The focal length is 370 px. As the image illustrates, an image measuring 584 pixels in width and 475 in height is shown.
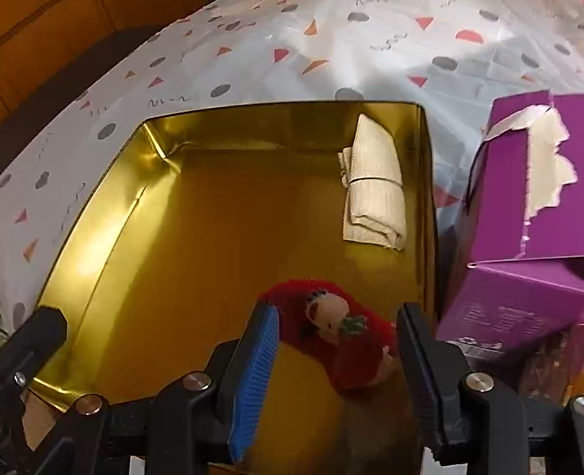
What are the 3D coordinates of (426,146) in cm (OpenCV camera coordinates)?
(9.5, -6.5, 24.6)

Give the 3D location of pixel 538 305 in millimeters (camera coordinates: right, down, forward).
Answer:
(97, 29, 122)

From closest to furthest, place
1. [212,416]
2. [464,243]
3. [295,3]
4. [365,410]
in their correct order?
1. [212,416]
2. [464,243]
3. [365,410]
4. [295,3]

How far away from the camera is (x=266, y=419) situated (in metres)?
0.210

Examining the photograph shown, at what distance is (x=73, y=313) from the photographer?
0.272m

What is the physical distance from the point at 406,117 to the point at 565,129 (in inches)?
6.48

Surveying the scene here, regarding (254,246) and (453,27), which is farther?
(453,27)

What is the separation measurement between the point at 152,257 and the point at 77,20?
36.27 inches

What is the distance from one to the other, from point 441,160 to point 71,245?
32.3cm

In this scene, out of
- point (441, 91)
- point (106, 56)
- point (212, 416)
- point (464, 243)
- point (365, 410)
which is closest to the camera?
point (212, 416)

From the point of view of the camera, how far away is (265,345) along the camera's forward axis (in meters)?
0.102

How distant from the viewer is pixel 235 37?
488 mm

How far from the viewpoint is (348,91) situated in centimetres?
36.2

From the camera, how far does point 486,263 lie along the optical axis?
118 mm

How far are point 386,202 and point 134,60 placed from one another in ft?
1.972

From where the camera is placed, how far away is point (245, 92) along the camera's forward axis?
0.413 meters

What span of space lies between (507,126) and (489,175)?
2.7 centimetres

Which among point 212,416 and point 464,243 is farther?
point 464,243

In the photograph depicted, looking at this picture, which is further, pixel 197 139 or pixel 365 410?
pixel 197 139

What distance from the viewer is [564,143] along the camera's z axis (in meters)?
0.119

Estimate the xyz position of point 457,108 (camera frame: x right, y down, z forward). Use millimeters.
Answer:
(164, -128, 328)

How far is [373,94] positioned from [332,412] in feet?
0.985

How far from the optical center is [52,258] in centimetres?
33.9
